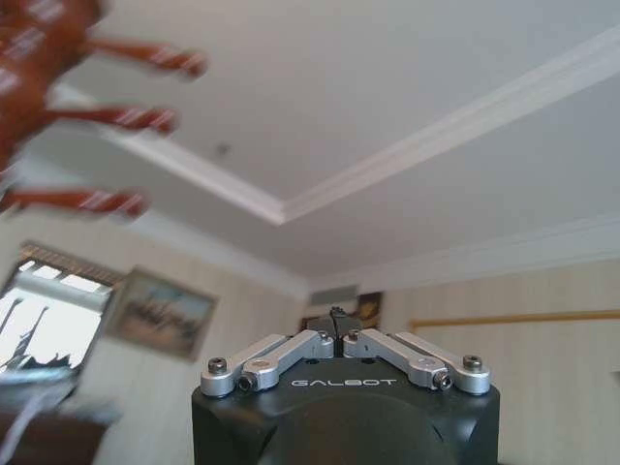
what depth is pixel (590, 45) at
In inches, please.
Approx. 54 in

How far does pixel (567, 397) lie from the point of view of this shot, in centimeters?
Approx. 188 cm

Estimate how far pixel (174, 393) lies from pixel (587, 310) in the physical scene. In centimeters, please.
Approx. 306 cm

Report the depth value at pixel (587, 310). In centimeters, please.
Approx. 196 cm

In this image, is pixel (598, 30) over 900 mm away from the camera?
Yes

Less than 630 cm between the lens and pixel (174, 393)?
Yes

